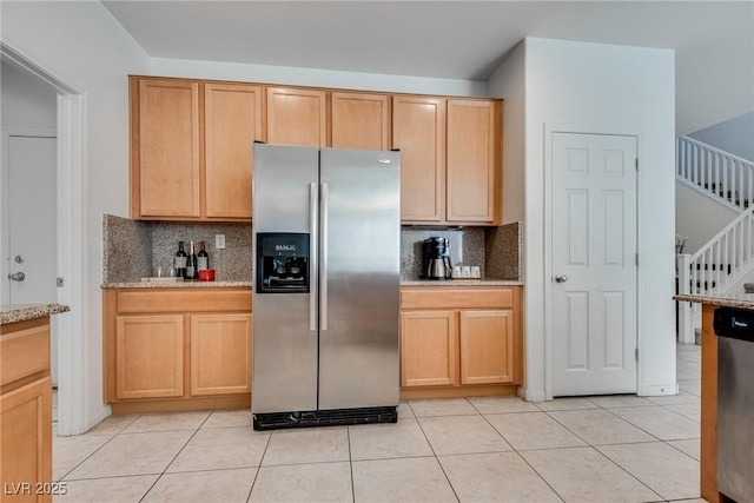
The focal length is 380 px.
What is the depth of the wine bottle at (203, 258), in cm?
313.7
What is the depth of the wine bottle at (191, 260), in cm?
312.2
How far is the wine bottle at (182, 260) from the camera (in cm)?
313.1
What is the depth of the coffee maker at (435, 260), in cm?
323.4
